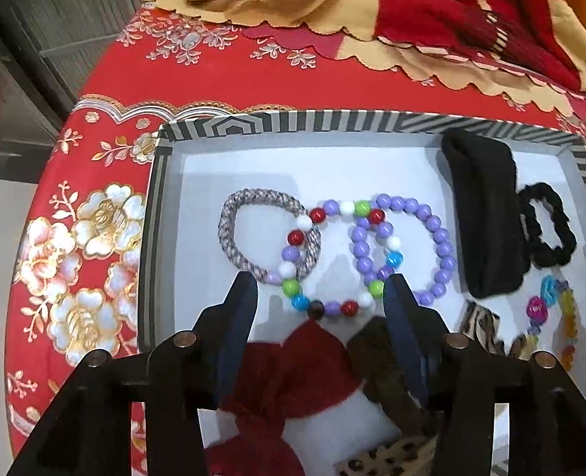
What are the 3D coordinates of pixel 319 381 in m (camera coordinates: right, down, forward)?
(0.012, 0.071, 0.143)

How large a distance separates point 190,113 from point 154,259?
0.390 feet

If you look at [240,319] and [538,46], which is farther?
[538,46]

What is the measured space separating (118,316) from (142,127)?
0.457 ft

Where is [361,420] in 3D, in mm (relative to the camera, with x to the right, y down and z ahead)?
(36, 104, 151)

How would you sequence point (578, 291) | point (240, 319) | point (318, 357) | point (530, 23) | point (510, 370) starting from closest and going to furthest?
1. point (510, 370)
2. point (240, 319)
3. point (318, 357)
4. point (578, 291)
5. point (530, 23)

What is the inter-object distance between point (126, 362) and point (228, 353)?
3.2cm

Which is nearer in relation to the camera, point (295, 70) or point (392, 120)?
point (392, 120)

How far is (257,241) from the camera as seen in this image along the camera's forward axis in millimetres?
181

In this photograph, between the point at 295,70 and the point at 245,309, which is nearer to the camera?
the point at 245,309

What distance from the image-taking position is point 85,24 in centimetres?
50.6

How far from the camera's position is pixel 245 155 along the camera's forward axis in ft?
0.643

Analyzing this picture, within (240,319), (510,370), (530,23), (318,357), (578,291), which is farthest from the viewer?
(530,23)

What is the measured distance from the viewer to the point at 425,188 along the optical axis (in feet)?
0.624

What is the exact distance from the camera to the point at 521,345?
13.1cm

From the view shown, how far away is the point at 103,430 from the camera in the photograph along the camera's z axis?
0.172ft

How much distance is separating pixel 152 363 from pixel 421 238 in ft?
0.533

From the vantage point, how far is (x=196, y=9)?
0.249 m

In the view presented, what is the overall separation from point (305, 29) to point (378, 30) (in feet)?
0.221

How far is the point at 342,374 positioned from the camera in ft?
0.476

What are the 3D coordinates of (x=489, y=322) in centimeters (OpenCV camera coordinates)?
(11.6, 5.4, 15.7)

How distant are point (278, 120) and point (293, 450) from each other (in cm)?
19.0

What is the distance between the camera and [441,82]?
0.222 m
